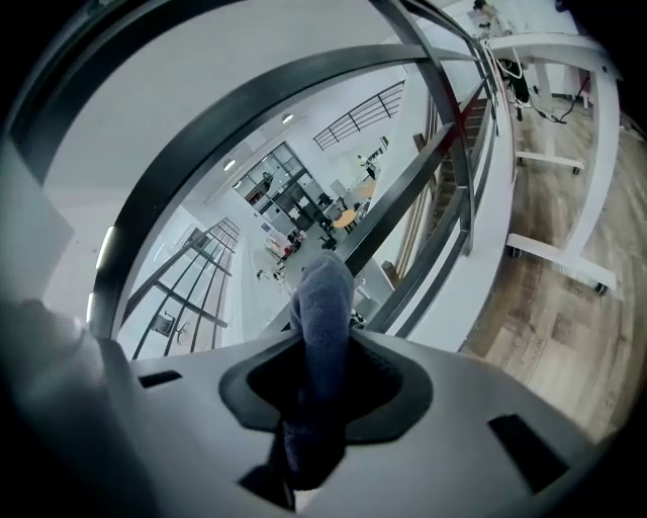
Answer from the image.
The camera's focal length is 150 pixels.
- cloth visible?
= Yes
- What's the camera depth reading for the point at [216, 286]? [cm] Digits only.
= 195
